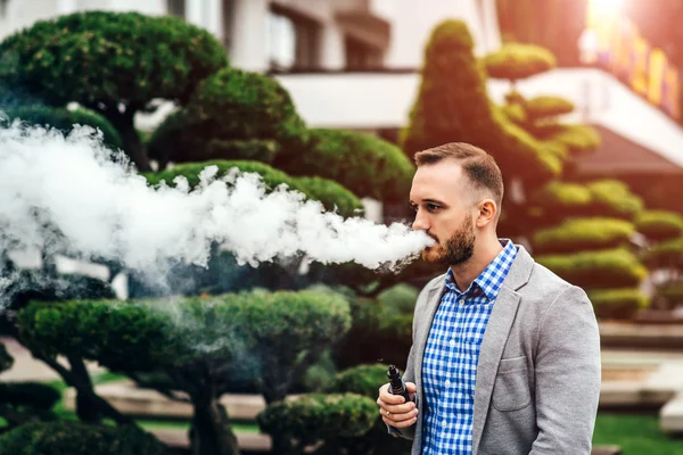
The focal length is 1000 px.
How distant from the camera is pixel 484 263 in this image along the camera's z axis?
2.85 m

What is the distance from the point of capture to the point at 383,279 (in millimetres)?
7035

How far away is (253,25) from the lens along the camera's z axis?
19750 mm

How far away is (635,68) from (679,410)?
60.6 feet

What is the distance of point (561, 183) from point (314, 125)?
474 centimetres

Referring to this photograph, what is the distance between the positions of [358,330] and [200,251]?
226cm

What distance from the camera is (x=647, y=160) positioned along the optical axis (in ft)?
93.5

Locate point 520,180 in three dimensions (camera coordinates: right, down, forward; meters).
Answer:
(2.97, -0.78, 16.58)

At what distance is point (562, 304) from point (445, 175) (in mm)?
478

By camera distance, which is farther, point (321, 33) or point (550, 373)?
point (321, 33)

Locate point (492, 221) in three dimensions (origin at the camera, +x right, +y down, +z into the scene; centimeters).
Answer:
(43, -2, 285)

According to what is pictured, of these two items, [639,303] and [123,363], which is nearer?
[123,363]

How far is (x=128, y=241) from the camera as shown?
4.69 metres

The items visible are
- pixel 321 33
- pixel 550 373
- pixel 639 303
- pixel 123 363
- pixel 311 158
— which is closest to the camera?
pixel 550 373

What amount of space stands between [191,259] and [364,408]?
4.64 feet

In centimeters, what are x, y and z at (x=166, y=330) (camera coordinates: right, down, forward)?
(-90, 53, 518)

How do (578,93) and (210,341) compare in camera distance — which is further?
(578,93)

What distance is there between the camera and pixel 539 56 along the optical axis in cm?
1658

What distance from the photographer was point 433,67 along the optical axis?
12156 millimetres

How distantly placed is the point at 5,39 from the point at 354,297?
2854mm

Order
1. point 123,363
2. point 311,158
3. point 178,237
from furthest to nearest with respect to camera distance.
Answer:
1. point 311,158
2. point 123,363
3. point 178,237

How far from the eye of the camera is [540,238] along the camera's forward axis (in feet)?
58.6

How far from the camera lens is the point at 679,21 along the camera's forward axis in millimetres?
40594
